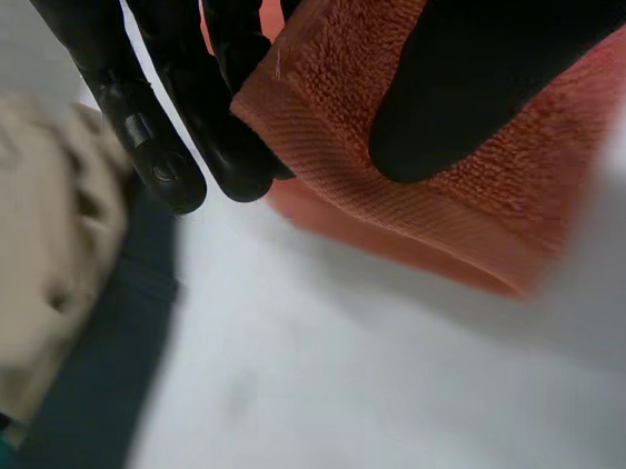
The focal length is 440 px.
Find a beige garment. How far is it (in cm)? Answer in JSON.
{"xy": [45, 205], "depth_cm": 25.6}
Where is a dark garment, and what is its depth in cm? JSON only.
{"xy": [82, 429], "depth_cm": 25.4}
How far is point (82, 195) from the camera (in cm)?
27.4
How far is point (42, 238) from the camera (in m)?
0.247
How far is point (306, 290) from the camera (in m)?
0.212
